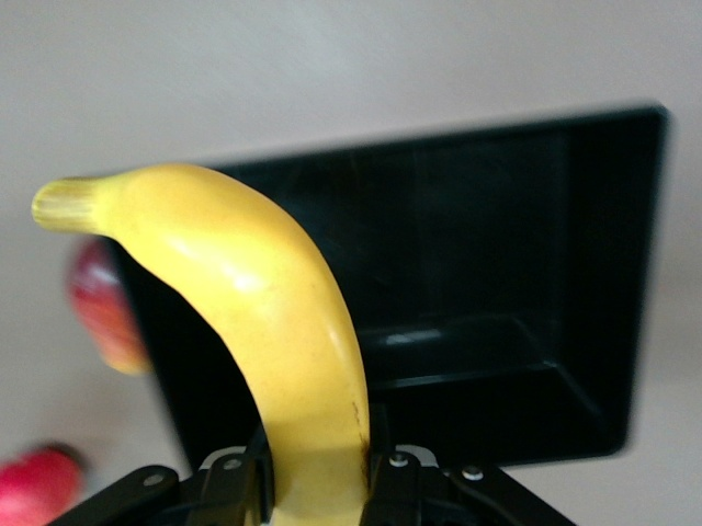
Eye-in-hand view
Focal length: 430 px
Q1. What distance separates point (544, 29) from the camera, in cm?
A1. about 28.8cm

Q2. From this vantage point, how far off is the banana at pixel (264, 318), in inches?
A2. about 4.5in

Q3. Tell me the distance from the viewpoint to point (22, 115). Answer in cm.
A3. about 30.9cm

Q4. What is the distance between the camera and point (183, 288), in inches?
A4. about 4.5in

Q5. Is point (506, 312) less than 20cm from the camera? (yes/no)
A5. no

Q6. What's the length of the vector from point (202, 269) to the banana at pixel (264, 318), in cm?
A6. about 2.1cm

